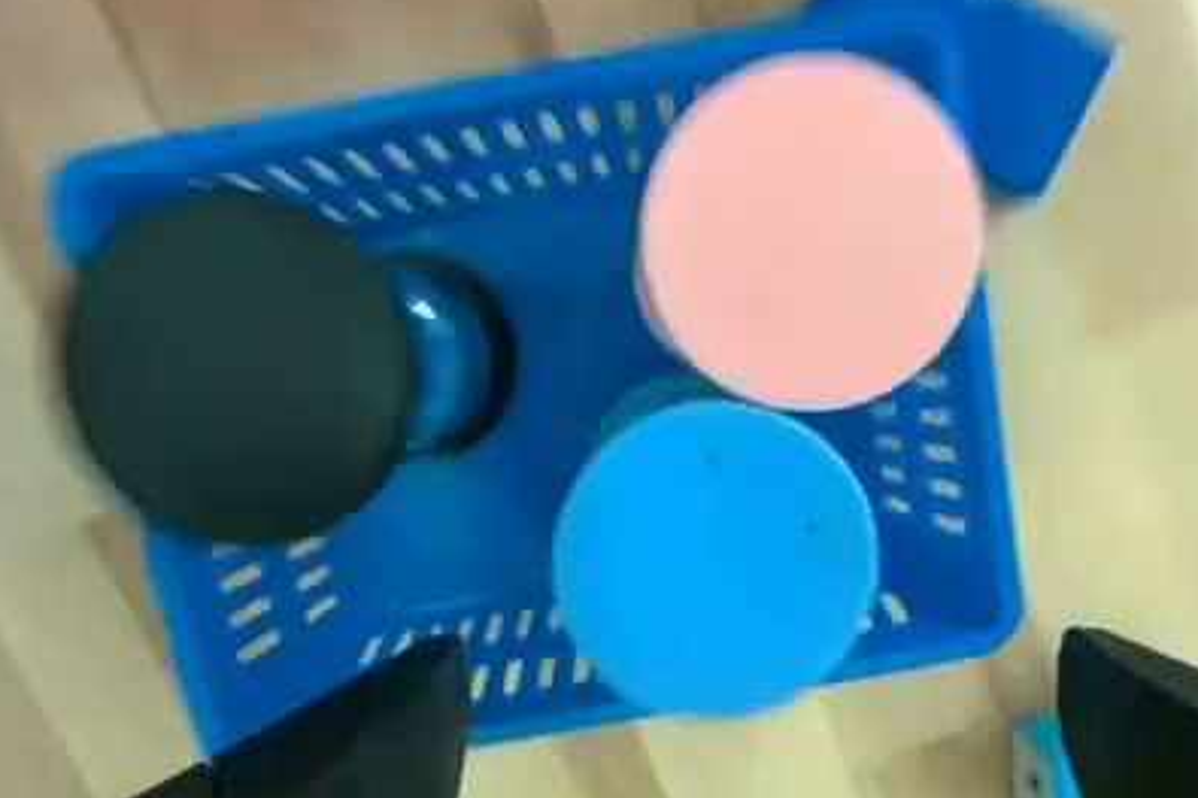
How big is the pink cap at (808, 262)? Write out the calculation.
Actual size ≈ 4.4 cm
Edge pixels: (797, 407), (826, 56)
Size in the image = √((826 − 797)² + (407 − 56)²) = 352 px
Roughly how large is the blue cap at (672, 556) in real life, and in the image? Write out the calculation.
Actual size ≈ 4.4 cm
Edge pixels: (553, 556), (878, 556)
Size in the image = 878 − 553 = 325 px
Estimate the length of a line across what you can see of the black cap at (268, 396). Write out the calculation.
Actual size ≈ 4.5 cm
Edge pixels: (217, 542), (330, 221)
Size in the image = √((330 − 217)² + (542 − 221)²) = 340 px
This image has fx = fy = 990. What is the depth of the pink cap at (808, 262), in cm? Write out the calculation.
Distance = focal length × actual size ÷ size in the image = 990 × 4.4 ÷ 352 = 12.4 cm
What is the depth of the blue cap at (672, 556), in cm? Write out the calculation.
Distance = focal length × actual size ÷ size in the image = 990 × 4.4 ÷ 325 = 13.4 cm
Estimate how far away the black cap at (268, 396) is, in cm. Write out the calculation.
Distance = focal length × actual size ÷ size in the image = 990 × 4.5 ÷ 340 = 13.1 cm
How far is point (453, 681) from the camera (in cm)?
10.1
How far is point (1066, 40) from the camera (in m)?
0.206
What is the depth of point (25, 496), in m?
0.229
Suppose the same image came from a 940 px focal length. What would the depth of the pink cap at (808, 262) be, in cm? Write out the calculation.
Distance = focal length × actual size ÷ size in the image = 940 × 4.4 ÷ 352 = 11.8 cm
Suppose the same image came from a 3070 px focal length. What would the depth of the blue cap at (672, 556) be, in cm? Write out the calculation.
Distance = focal length × actual size ÷ size in the image = 3070 × 4.4 ÷ 325 = 41.6 cm
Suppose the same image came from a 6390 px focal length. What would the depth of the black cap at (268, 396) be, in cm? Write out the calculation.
Distance = focal length × actual size ÷ size in the image = 6390 × 4.5 ÷ 340 = 84.6 cm
